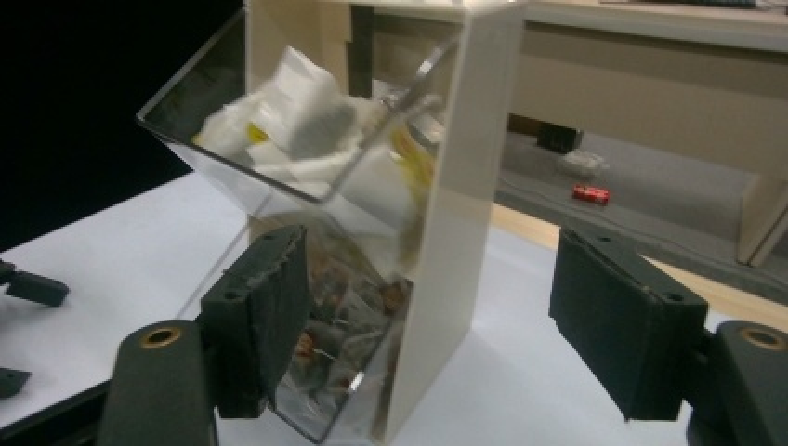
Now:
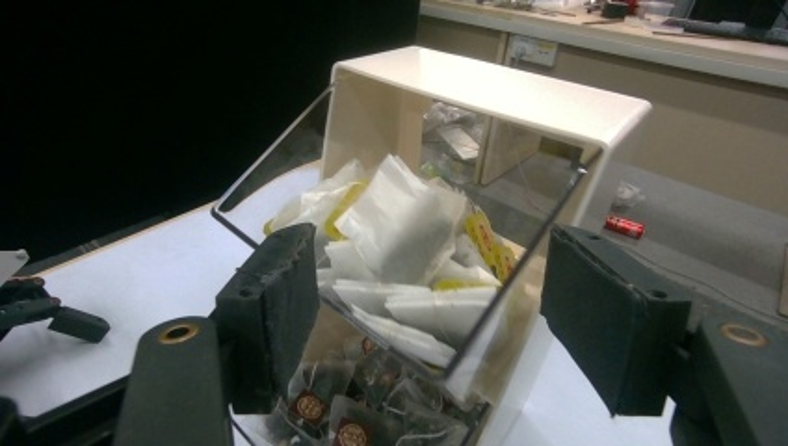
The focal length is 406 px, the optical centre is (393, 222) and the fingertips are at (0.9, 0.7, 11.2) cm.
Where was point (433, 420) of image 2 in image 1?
[376, 325]
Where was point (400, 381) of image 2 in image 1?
[346, 296]
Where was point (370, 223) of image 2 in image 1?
[278, 109]
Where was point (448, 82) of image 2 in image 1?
out of view
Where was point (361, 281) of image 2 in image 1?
[276, 164]
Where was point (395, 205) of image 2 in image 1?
[296, 88]
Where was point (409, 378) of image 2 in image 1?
[355, 291]
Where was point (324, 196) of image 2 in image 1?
[244, 103]
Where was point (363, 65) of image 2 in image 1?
out of view
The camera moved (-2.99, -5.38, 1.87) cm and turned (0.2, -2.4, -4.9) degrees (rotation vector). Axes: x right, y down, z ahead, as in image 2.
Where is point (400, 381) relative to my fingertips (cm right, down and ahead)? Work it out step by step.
Same point in image 1: (346, 296)
Lens distortion: small
Corrected for the turn = (346, 296) rotated by (-0.2, 2.4, 4.9) degrees = (357, 294)
Shift in y = 294 − 381 = -87 px
Pixels from centre = 294 − 222 = 72 px
Depth = (focal length × move down − pixels from centre × move ahead) ÷ shift = (406 × (-5.38) − 72 × 1.87) ÷ (-87) = (-2184.28 − 134.64) ÷ (-87) = -2318.92 ÷ (-87) = 26.7 cm
Right of the camera = (x − centre x) × depth ÷ focal length = (400 − 393) × 26.7 ÷ 406 = 0.5 cm
Down from the camera = (y − centre y) × depth ÷ focal length = (381 − 222) × 26.7 ÷ 406 = 10.5 cm
From the fingertips = (right, down, depth) − fingertips = (0.5, 10.5, 26.7) − (0.9, 0.7, 11.2) = (-0.4, 9.8, 15.5) cm
If I closed now, would that point be between the fingertips? no
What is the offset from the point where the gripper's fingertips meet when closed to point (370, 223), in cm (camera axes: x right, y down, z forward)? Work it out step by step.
Same point in image 1: (278, 109)
Lens distortion: small
Corrected for the turn = (278, 109) rotated by (-0.2, 2.4, 4.9) degrees = (306, 103)
Shift in y = 103 − 223 = -120 px
Pixels from centre = 103 − 222 = -119 px
Depth = (focal length × move down − pixels from centre × move ahead) ÷ shift = (406 × (-5.38) − (-119) × 1.87) ÷ (-120) = (-2184.28 − (-222.53)) ÷ (-120) = -1961.75 ÷ (-120) = 16.3 cm
Right of the camera = (x − centre x) × depth ÷ focal length = (370 − 393) × 16.3 ÷ 406 = -0.9 cm
Down from the camera = (y − centre y) × depth ÷ focal length = (223 − 222) × 16.3 ÷ 406 = 0.0 cm
From the fingertips = (right, down, depth) − fingertips = (-0.9, 0.0, 16.3) − (0.9, 0.7, 11.2) = (-1.8, -0.7, 5.1) cm
If I closed now, would that point be between the fingertips? no
